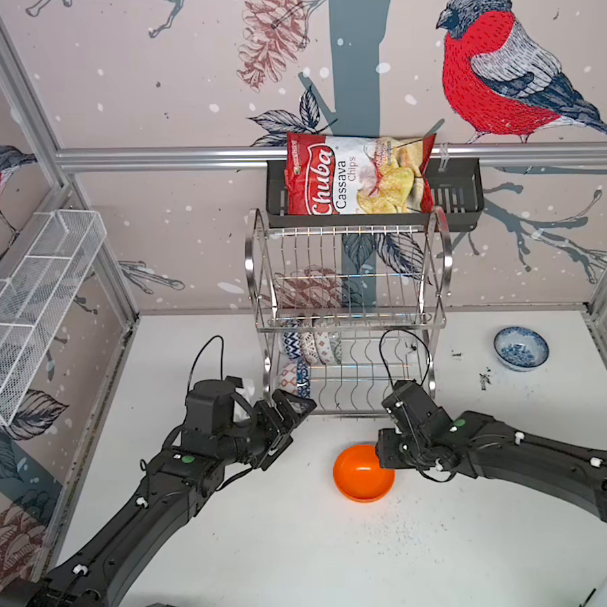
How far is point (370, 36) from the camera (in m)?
0.847
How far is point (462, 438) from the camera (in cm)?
63.6
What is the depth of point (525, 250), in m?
1.178
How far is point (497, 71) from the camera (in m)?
0.887
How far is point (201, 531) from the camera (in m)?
0.879
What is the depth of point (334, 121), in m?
0.953
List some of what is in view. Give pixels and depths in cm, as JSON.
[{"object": "blue floral small bowl", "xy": [518, 347], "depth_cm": 114.6}, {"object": "green pattern bowl", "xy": [337, 344], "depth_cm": 111.3}, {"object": "dark red pattern bowl", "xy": [309, 340], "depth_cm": 100.5}, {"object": "red cassava chips bag", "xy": [353, 175], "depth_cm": 90.3}, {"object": "aluminium horizontal frame bar", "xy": [65, 152], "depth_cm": 95.9}]
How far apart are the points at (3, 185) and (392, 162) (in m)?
0.683
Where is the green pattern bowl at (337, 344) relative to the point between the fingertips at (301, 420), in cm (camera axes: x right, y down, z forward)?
6.0, -13.4, 27.7
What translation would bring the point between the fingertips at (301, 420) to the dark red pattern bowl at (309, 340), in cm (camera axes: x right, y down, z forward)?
0.3, -13.9, 16.9
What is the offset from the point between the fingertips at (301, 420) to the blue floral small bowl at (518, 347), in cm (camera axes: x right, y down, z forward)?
48.2, -12.7, 31.0
